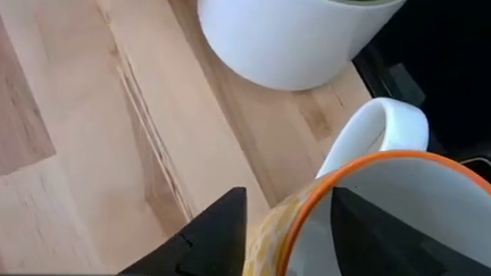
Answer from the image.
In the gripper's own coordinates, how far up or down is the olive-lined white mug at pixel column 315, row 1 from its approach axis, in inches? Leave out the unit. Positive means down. -2.3
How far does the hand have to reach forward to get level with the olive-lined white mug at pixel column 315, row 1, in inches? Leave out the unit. 2.3
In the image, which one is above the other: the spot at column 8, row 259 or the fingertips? the fingertips
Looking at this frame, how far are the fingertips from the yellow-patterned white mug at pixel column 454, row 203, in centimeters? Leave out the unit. 5.3
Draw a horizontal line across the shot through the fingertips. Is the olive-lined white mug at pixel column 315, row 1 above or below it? above
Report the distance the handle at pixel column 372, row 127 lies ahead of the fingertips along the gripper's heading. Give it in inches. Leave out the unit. 1.8
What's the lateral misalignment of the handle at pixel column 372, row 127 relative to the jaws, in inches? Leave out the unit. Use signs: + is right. 1.4
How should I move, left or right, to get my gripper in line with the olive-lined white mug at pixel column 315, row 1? right
